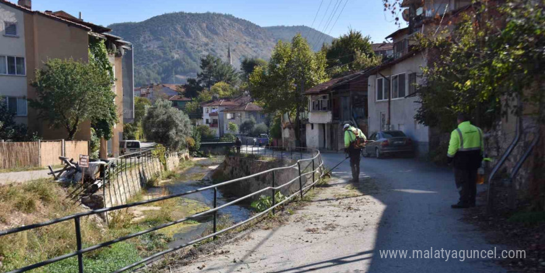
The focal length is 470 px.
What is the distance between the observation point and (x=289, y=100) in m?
48.3

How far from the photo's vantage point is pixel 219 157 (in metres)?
64.2

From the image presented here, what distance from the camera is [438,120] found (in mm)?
19578

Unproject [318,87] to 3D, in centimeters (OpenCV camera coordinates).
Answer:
(446, -476, 4509)

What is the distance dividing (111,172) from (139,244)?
32.1ft

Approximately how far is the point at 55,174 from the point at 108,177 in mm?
2388

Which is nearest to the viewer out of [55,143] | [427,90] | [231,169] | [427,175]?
[427,175]

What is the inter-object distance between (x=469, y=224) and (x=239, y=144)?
40.7 meters

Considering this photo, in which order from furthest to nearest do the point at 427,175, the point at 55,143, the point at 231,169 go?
the point at 231,169 > the point at 55,143 > the point at 427,175

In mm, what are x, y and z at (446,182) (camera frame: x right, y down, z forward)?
(5126, 1357, 13719)

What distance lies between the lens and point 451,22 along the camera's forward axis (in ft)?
31.1

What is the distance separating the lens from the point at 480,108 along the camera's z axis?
16.3 m

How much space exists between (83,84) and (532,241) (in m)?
26.2

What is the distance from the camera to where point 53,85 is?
2728cm

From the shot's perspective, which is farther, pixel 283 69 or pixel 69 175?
pixel 283 69

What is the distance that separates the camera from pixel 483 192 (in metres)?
11.0

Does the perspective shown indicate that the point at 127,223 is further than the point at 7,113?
No

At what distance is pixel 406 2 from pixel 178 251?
16.3m

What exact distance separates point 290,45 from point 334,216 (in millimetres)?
41411

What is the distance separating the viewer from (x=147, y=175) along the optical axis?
108ft

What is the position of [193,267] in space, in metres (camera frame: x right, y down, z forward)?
(-1.10, 1.81, 6.47)

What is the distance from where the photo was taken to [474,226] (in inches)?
306

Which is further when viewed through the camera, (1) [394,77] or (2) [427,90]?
(1) [394,77]
